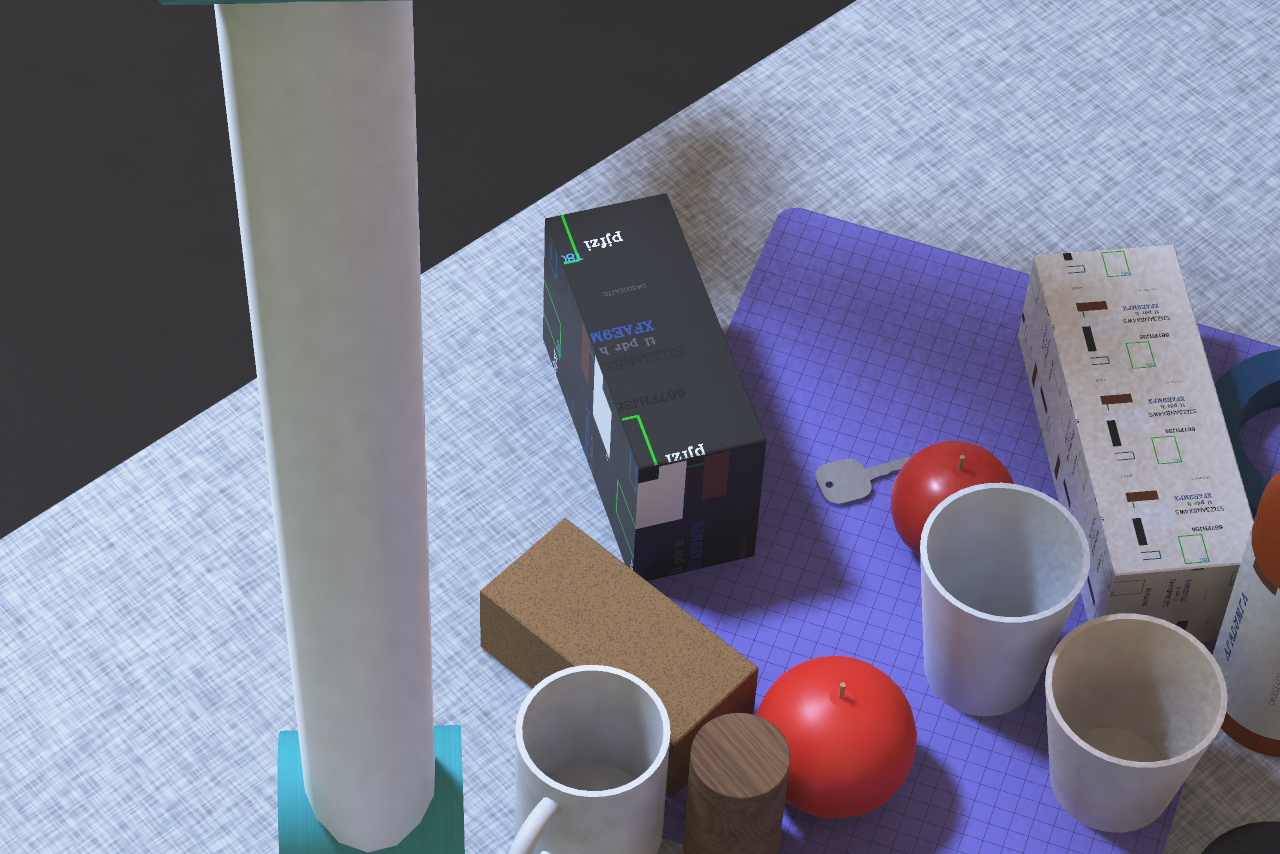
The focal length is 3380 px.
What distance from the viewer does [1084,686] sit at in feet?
5.22

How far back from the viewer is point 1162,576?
5.257ft

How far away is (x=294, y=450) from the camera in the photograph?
109.8 centimetres

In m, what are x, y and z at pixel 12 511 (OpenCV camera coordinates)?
(-0.449, 0.060, 2.414)

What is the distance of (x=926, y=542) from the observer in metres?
1.56

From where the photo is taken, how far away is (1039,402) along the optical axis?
5.670ft

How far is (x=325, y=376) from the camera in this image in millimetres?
1047

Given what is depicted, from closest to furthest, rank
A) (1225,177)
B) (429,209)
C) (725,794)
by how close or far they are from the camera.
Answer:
(725,794), (1225,177), (429,209)

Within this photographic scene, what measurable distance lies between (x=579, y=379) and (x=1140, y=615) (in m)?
0.31

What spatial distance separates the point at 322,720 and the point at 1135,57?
0.80m

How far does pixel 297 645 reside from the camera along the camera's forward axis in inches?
48.79

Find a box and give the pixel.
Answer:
[613,627]

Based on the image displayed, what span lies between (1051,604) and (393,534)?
539 mm

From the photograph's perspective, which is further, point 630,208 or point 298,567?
point 630,208

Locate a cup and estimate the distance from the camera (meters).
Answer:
(1130,715), 1.611 meters

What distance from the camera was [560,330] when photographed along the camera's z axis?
1702 mm

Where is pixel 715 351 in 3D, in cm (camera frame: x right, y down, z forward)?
(3.6, -3.6, 163.0)

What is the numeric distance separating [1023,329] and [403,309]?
2.515 feet

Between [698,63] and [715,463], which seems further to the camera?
[698,63]
